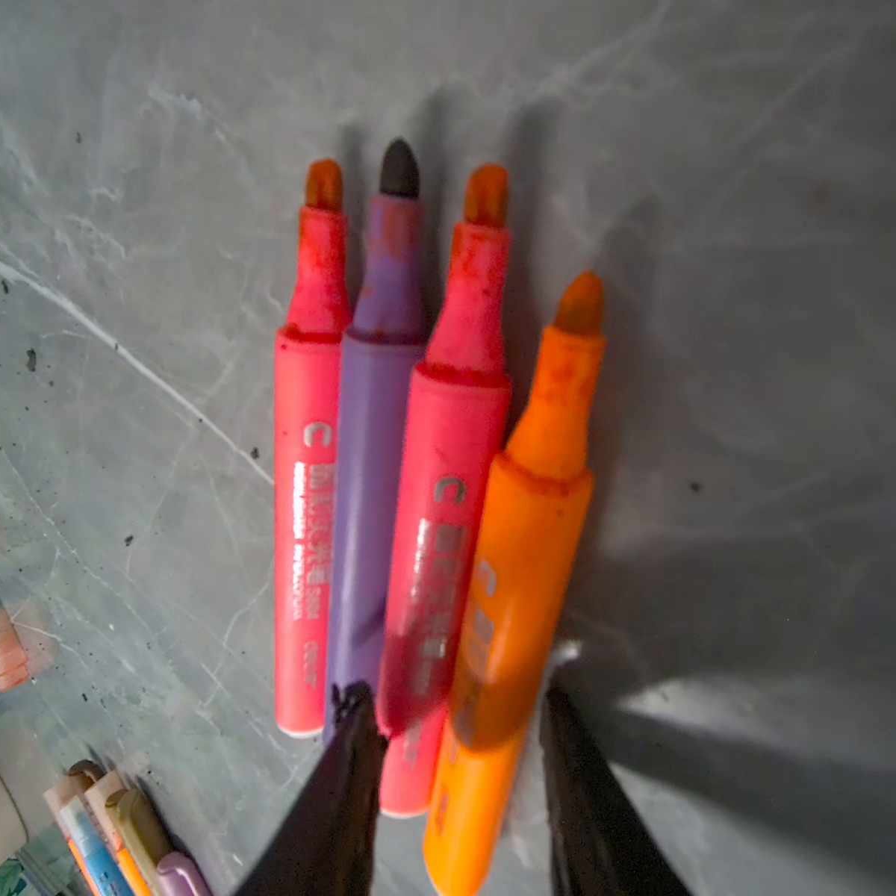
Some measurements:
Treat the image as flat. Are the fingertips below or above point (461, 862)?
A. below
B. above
B
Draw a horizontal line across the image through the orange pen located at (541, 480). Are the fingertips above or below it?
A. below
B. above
A
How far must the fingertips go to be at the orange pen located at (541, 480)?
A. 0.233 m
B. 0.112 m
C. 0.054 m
C
